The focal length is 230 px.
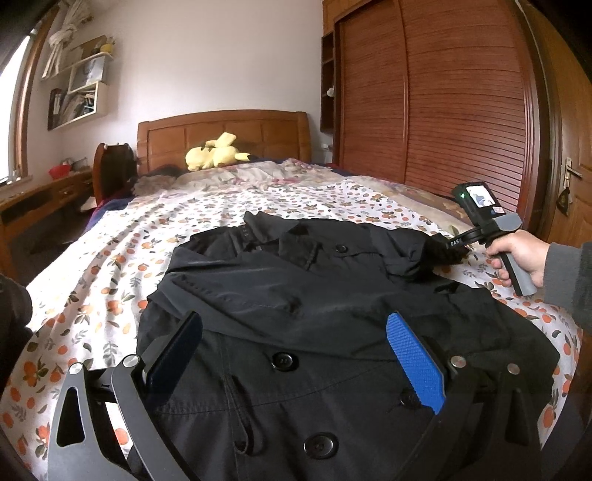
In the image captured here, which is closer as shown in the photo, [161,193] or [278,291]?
[278,291]

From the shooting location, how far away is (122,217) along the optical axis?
2.438 ft

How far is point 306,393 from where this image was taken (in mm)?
172

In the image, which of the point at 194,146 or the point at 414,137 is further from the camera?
the point at 194,146

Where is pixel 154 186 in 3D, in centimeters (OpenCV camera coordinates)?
(-88.2, -39.0, 119.0)

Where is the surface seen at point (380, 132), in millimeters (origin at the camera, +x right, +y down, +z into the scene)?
(515, -706, 1180)

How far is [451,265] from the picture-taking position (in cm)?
39.5

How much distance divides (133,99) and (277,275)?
2.020 metres

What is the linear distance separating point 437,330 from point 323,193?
80.7 centimetres

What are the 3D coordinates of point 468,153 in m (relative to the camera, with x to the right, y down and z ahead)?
(0.723, -0.398, 0.680)

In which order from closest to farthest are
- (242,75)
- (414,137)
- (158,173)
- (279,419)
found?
1. (279,419)
2. (414,137)
3. (158,173)
4. (242,75)

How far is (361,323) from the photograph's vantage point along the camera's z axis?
23.4 centimetres

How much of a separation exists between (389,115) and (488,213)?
3.627 feet

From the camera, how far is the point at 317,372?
19.4 cm

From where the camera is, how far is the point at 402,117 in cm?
98.4

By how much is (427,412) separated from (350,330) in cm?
12.5

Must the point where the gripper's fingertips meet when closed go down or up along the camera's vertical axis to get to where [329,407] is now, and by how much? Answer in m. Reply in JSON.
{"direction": "down", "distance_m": 0.098}

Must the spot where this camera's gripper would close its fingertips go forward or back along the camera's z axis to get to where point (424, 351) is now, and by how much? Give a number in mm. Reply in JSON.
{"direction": "back", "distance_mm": 57}

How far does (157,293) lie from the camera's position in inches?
10.88

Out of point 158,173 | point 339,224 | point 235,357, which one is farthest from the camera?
point 158,173

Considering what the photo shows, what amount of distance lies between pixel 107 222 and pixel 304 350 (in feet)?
3.024

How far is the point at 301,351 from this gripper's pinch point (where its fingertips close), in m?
0.114

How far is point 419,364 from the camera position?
0.074 m

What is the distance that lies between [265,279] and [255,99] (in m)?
1.870

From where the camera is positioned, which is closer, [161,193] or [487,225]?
[487,225]

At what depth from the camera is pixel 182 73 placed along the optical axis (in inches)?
50.85

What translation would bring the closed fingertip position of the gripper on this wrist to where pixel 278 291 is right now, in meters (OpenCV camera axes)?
(-0.023, 0.024, 0.187)
